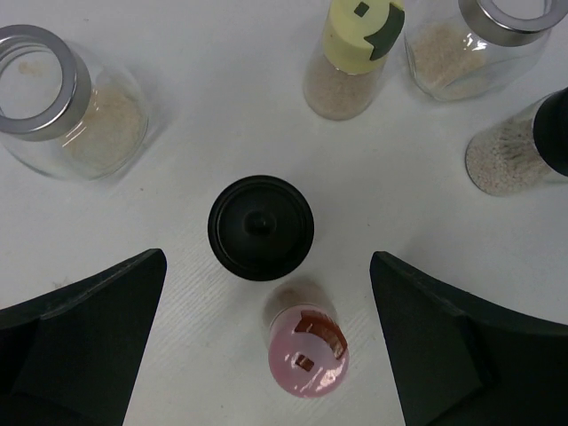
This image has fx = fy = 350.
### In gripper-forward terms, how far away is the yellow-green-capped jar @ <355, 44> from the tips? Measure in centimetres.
13.6 cm

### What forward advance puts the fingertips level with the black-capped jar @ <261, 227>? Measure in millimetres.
36 mm

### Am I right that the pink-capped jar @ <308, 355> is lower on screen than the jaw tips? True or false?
true

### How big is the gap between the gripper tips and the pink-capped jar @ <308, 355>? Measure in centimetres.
7.7 cm

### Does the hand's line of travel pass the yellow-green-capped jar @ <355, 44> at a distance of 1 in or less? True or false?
false

